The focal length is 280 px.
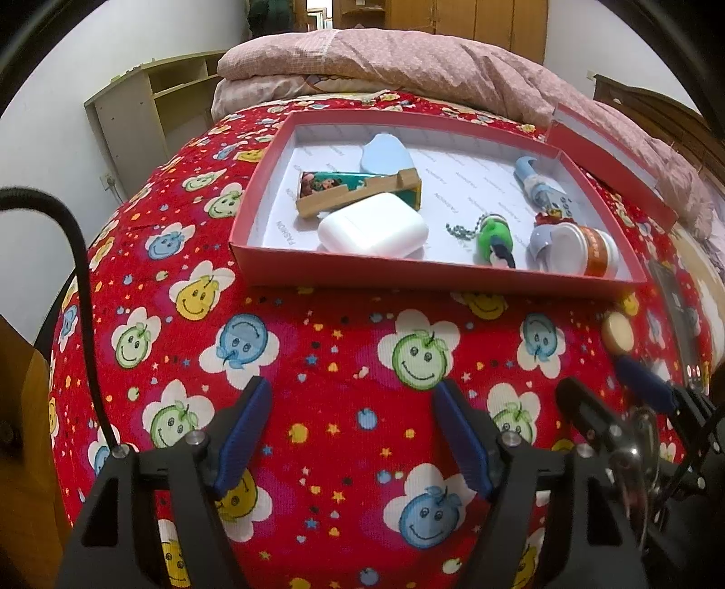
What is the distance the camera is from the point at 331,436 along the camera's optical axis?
109 millimetres

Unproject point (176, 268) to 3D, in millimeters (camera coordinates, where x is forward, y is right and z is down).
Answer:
(150, -111, -26)

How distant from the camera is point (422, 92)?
0.519 m

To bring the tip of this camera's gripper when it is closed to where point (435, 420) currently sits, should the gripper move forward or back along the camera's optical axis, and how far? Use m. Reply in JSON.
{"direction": "back", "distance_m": 0.019}

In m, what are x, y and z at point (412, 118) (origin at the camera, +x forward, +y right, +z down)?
(0.204, 0.056, -0.174)

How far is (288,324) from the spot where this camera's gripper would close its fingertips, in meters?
0.041

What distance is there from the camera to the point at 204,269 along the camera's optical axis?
0.150m

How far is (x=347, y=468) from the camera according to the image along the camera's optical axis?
0.335 ft

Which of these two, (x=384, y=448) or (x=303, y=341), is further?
(x=303, y=341)

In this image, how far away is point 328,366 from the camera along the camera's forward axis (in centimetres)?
12.4

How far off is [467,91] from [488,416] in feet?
2.434

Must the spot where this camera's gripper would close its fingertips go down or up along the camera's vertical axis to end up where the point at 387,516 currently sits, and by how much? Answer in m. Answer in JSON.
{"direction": "down", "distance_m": 0.051}

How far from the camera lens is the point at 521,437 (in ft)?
0.228

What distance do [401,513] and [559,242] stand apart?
17.3 cm

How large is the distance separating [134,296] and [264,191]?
11.1 cm

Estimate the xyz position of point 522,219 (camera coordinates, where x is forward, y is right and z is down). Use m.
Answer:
(0.175, 0.131, -0.069)

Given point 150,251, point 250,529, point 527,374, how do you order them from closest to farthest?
point 250,529 → point 527,374 → point 150,251

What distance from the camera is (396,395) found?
11.7cm

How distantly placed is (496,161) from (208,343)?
28.8 centimetres

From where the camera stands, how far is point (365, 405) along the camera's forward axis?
0.115 metres

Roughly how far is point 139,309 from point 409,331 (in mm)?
160

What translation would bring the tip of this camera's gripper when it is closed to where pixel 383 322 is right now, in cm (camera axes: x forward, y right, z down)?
(0.4, 1.6, -2.9)

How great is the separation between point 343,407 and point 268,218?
12.6cm

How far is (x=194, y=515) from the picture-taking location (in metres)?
0.044

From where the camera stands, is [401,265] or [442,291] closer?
[401,265]

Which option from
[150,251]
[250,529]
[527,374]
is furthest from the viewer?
[150,251]

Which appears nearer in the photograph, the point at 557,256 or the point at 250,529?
the point at 250,529
